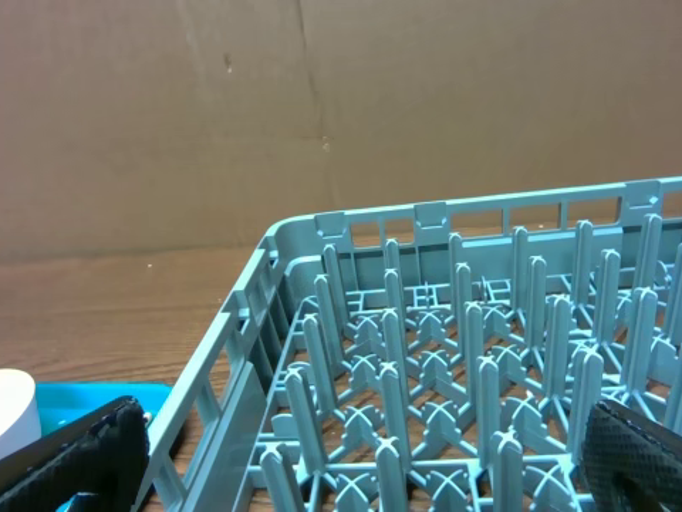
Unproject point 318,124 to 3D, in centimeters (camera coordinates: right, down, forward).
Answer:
(-2.7, -16.7, 58.7)

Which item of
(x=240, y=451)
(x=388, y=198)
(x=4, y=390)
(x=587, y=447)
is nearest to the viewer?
(x=587, y=447)

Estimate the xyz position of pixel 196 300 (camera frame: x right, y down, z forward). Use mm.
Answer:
(-168, 52, 549)

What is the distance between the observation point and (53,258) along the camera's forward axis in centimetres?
76.0

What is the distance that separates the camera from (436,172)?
1.924 feet

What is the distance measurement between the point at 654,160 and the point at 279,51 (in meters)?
0.471

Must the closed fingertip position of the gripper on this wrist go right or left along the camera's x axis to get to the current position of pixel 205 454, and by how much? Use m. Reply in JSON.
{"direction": "left", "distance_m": 0.078}

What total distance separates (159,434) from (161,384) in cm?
18.1

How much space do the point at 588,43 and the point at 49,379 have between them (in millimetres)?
659

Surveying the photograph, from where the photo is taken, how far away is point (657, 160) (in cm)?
53.3

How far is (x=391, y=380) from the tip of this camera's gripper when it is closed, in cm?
15.5

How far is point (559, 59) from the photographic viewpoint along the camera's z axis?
50.7cm

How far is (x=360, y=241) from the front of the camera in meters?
0.464

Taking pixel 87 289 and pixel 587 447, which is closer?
pixel 587 447

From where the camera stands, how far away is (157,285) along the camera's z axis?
608 millimetres

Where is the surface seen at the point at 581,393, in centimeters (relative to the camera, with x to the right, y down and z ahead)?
(12.6, 7.2, 23.4)

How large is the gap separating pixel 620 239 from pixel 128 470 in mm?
435

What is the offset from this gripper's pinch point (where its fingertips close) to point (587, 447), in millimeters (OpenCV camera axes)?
(46, 5, -3)

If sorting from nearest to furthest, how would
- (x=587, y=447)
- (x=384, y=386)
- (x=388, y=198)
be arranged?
(x=587, y=447), (x=384, y=386), (x=388, y=198)

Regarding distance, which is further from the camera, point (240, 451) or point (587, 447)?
point (240, 451)

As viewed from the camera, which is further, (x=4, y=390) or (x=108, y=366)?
(x=108, y=366)

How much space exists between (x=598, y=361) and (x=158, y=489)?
0.726 ft

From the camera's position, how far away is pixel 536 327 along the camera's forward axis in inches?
13.44

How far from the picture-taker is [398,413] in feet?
0.830

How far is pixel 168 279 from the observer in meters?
0.616

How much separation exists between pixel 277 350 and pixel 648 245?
0.322 metres

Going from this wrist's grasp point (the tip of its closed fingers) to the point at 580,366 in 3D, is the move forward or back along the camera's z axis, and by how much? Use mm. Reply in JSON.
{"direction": "forward", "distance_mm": 138}
